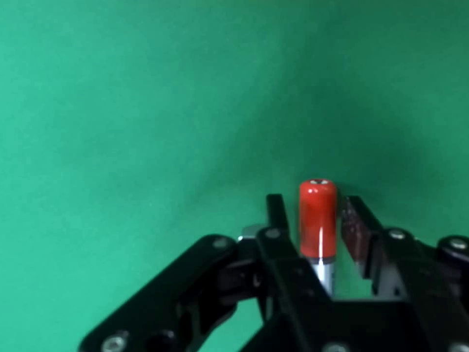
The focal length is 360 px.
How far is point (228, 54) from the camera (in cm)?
17.1
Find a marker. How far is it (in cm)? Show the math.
Position in the image: (318, 220)
Edge pixels: (300, 237), (336, 237)
Apparent size = 336 − 300 = 36 px
Actual size ≈ 1.7 cm
Distance = focal length × actual size / apparent size = 360 × 1.7 / 36 = 17.0 cm
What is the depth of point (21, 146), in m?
0.19
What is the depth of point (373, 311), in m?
0.09
